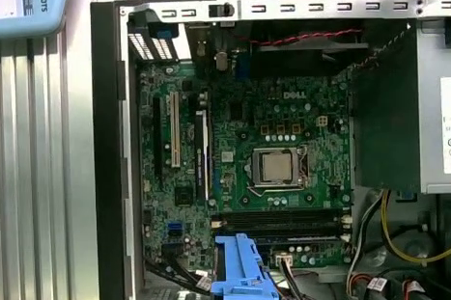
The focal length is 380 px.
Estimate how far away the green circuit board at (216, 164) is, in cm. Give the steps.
Actual size ≈ 24.2 cm
Endpoints: (142, 167), (350, 160)
Size in pixels = sqrt((350 - 142)^2 + (167 - 160)^2) = 208 px
Depth = focal length * actual size / size in pixels = 380 * 24.2 / 208 = 44.2 cm
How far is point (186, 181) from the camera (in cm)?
44.4
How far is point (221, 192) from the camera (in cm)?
44.4
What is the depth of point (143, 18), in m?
0.300
